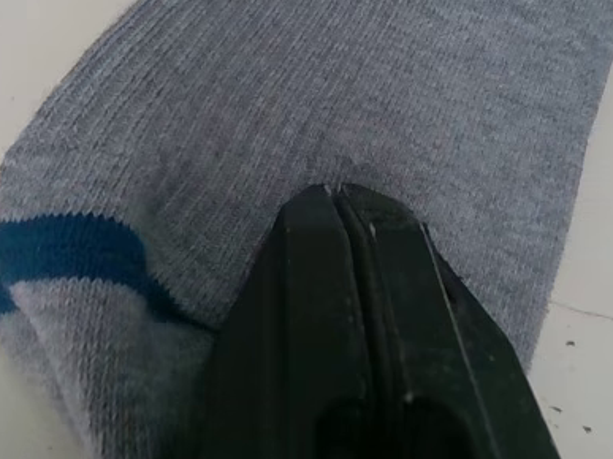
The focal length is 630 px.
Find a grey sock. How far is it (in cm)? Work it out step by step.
Position in the image: (398, 22)
Opposite edges: (109, 30), (571, 204)
Size in the image = sqrt((571 - 109)**2 + (204 - 30)**2) = 494 px
True size ~ 7.7 cm
Distance from the camera = focal length * true size / size in the image = 630 * 7.7 / 494 = 9.8 cm
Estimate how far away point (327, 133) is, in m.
0.096
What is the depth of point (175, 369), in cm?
7.4
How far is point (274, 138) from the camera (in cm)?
9.4
